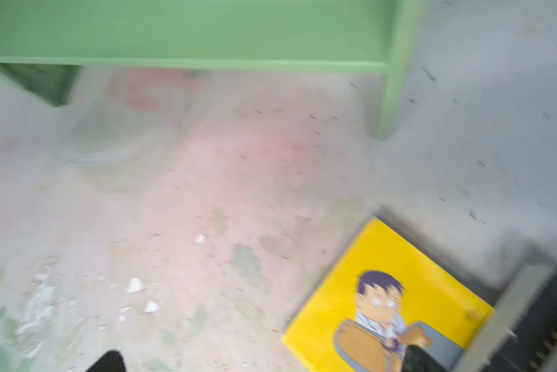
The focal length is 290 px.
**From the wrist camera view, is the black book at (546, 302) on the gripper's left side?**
No

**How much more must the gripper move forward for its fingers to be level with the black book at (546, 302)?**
Approximately 9.3 cm

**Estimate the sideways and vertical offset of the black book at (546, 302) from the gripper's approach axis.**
Right 21.3 cm / down 7.4 cm

